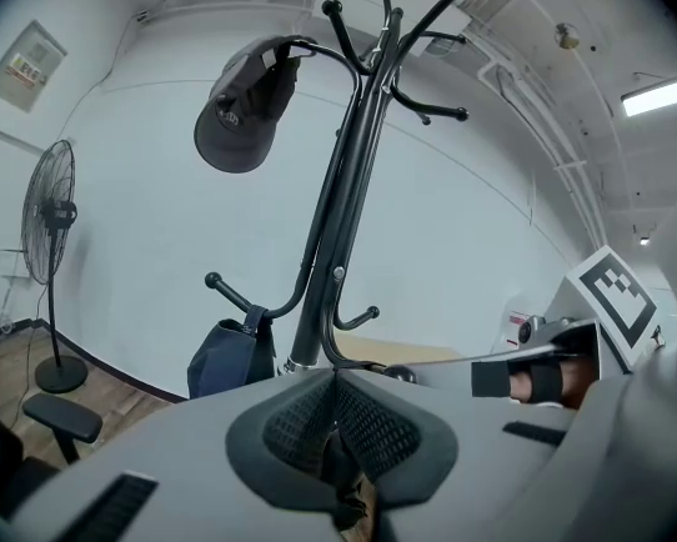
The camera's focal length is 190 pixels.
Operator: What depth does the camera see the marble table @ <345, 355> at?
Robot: No marble table in view, so I can't say.
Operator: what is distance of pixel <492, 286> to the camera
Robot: Around 139.1 cm.
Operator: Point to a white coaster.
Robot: I can't spot any white coaster.
